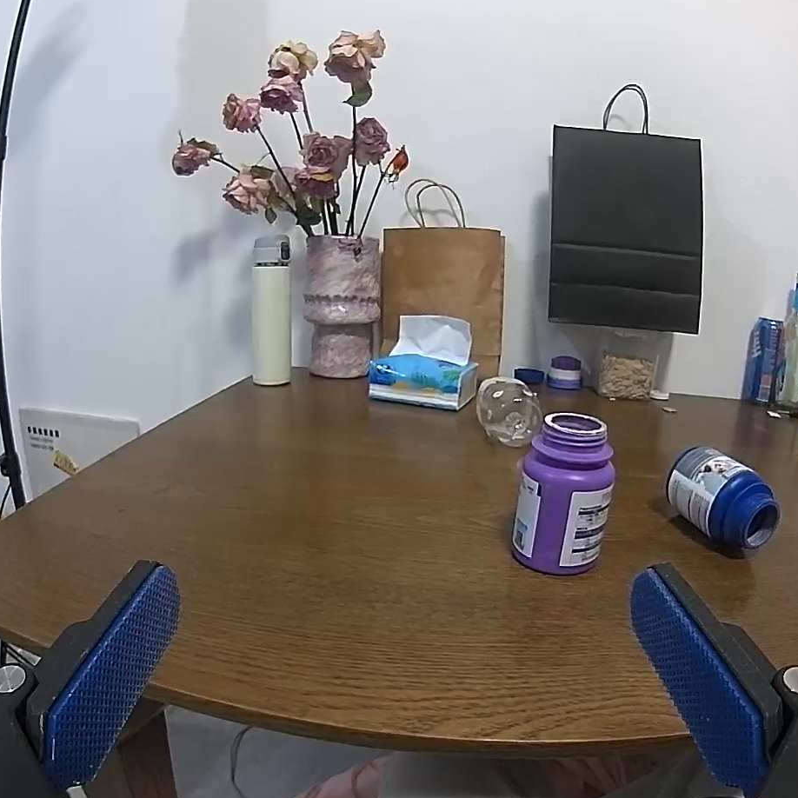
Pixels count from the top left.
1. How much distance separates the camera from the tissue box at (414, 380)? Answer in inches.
28.8in
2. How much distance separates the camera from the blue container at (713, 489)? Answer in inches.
14.4in
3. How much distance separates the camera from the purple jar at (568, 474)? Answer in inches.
12.6in
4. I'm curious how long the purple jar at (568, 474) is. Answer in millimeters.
110mm
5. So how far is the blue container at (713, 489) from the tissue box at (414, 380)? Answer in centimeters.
44.3cm
